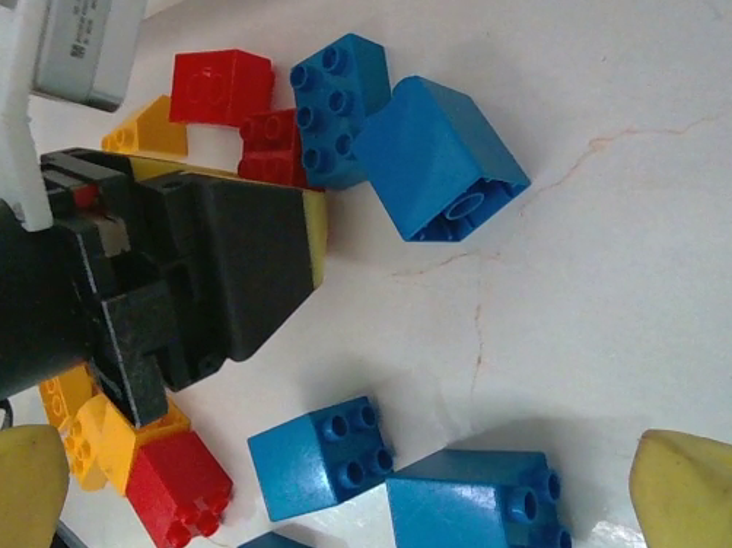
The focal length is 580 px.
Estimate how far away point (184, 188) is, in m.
0.162
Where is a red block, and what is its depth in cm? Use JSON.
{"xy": [180, 487], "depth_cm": 26.3}
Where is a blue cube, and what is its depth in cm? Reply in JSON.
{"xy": [479, 531], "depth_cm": 15.3}
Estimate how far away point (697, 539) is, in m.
0.079
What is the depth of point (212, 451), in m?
0.288
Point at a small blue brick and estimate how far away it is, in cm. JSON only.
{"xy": [442, 174], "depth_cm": 16.0}
